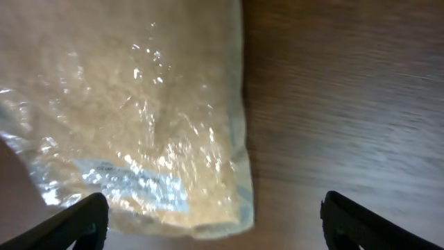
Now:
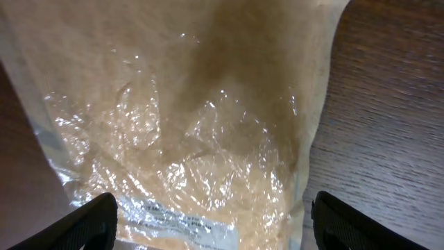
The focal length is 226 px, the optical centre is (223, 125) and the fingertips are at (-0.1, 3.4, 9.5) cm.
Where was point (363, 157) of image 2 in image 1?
[296, 97]
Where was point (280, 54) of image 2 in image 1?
out of view
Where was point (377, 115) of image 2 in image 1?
[301, 49]
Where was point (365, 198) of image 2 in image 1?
[307, 140]
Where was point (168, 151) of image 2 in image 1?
[101, 104]
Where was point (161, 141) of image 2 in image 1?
[92, 95]
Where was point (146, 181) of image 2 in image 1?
[92, 140]
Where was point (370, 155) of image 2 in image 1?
[302, 93]
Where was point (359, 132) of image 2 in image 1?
[286, 69]
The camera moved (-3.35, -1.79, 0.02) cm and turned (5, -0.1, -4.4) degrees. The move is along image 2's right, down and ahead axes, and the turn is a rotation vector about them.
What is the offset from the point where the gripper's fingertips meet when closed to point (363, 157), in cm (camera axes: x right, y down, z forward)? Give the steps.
Match in image 1: (296, 97)
Lens distortion: small
Without the rotation = (296, 97) rotated by (-5, 0.1, 4.4) degrees = (297, 122)
Parallax in x = 297 - 363 = -66 px
Pixels from centre = 297 - 223 = 74 px
Depth = (focal length · move right - pixels from centre · move ahead) / parallax = (226 · (-3.35) - 74 · 0.02) / (-66) = (-757.1 - 1.48) / (-66) = -758.58 / (-66) = 11.5 cm
Right of the camera = (x - centre x) · depth / focal length = (363 - 223) · 11.5 / 226 = 7.1 cm
Down from the camera = (y - centre y) · depth / focal length = (157 - 125) · 11.5 / 226 = 1.6 cm
Offset = (right, down, depth) - fingertips = (7.1, 1.6, 11.5) - (-0.1, 3.4, 9.5) = (7.2, -1.8, 2.0) cm
Would closing now pinch that exact spot? no
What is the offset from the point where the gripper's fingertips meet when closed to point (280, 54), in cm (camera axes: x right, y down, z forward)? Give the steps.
Match in image 1: out of view, so can't triangulate
Estimated depth ≈ 9.6 cm
Right of the camera = (x - centre x) · depth / focal length = (280 - 223) · 9.6 / 226 = 2.4 cm
Down from the camera = (y - centre y) · depth / focal length = (54 - 125) · 9.6 / 226 = -3.0 cm
Offset = (right, down, depth) - fingertips = (2.4, -3.0, 9.6) - (-0.1, 3.4, 9.5) = (2.5, -6.4, 0.1) cm
Would closing now pinch that exact spot? no
